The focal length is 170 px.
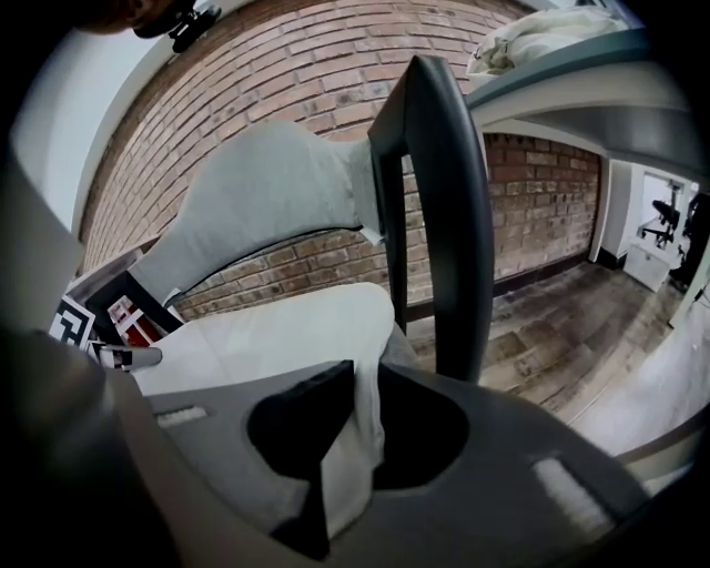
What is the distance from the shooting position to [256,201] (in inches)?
11.61

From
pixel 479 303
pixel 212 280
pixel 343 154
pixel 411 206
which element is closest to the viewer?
pixel 479 303

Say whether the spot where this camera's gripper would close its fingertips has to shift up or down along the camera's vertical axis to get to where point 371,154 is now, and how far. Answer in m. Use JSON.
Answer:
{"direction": "up", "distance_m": 0.170}

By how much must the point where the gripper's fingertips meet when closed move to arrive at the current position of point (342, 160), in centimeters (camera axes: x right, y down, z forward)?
(-1.4, -20.9, 8.5)

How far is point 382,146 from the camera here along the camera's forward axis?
0.10 m

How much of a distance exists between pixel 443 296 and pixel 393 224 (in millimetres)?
97

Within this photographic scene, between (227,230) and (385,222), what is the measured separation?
345mm

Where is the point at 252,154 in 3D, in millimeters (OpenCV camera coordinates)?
(-215, -254, 260)

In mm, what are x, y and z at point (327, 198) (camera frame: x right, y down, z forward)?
(-50, -133, 254)

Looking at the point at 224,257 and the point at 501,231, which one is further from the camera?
the point at 501,231

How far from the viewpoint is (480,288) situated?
0.06 metres

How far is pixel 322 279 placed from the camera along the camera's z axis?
622 millimetres

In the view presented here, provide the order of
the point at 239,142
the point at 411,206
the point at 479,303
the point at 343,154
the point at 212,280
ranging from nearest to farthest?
the point at 479,303
the point at 343,154
the point at 239,142
the point at 411,206
the point at 212,280

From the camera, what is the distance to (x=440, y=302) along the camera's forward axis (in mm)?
95

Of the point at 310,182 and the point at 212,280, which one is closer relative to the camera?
the point at 310,182

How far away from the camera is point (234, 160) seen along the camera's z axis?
261mm

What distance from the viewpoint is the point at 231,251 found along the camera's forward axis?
32.1cm

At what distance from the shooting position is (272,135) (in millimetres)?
246

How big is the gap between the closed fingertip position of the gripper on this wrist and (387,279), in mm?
539

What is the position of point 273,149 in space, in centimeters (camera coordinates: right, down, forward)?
(-16.3, -25.1, 25.4)

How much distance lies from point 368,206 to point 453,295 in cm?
14.6

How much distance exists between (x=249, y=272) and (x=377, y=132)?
67.3 centimetres

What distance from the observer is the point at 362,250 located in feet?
1.86

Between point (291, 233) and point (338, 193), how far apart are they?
0.15 meters

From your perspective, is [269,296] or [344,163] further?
[269,296]

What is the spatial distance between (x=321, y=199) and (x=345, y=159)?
9.2 centimetres

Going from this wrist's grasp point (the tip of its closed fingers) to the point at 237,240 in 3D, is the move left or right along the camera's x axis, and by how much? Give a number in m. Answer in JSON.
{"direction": "left", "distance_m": 0.258}
